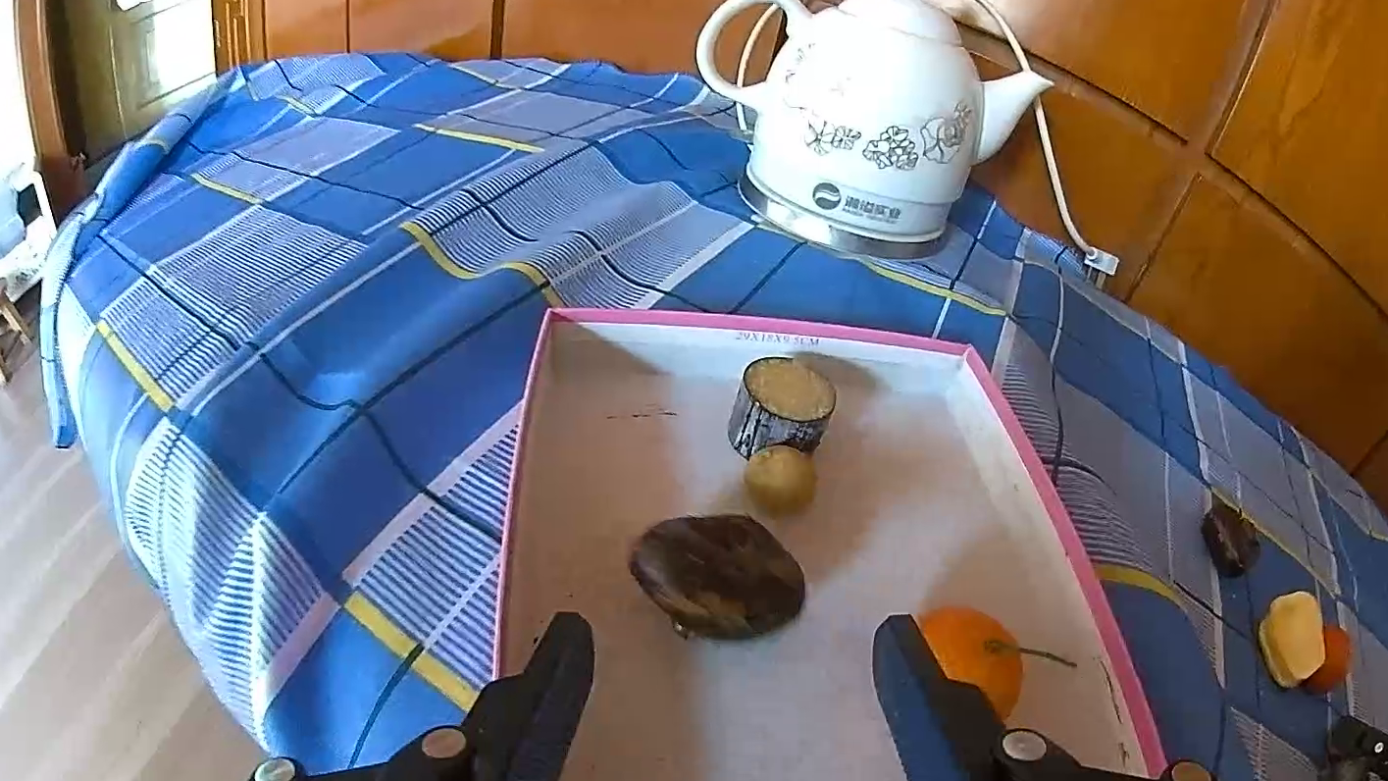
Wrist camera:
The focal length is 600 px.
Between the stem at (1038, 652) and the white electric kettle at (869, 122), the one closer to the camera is the stem.
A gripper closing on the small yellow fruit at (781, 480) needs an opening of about 2.5 centimetres.
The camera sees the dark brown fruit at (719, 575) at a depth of 15.7 centimetres.
